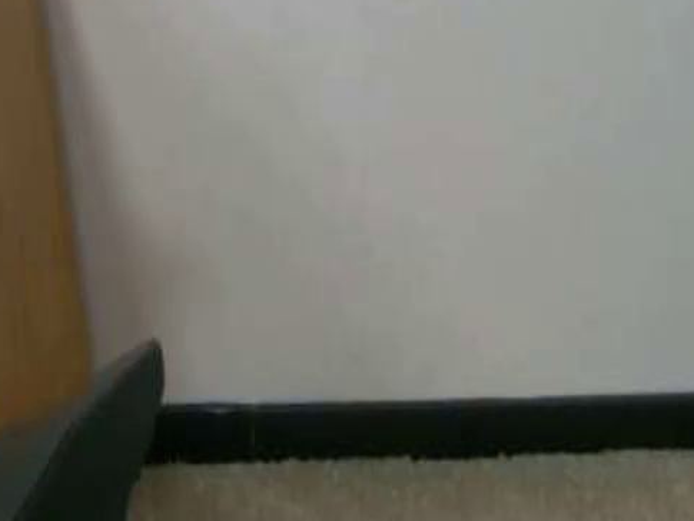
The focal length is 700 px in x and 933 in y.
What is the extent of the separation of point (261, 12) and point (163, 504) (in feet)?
1.201

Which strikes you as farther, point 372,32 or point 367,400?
point 367,400

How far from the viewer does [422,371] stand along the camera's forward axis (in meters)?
0.704

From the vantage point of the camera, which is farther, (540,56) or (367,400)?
(367,400)

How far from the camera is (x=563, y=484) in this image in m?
0.693

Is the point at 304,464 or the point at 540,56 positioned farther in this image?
the point at 304,464

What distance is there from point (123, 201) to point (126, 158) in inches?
1.25

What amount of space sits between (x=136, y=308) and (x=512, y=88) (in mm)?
392

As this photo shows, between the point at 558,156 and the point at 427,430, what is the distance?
24.8 cm

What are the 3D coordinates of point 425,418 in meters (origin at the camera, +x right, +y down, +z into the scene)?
(0.082, 0.123, 0.715)

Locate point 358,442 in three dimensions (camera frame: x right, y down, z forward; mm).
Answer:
(13, 142, 723)

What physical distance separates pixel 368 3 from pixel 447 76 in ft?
0.276

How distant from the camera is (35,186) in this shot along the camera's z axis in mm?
579

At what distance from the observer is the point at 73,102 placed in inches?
24.89

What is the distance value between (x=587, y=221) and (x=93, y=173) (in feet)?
1.513

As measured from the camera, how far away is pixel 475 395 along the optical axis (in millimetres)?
710

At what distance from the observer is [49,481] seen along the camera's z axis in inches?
3.43

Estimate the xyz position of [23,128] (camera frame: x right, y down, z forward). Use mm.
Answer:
(-251, -77, 559)

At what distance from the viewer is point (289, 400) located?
0.717 metres

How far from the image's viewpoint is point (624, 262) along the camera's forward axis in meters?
0.662

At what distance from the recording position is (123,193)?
657 millimetres
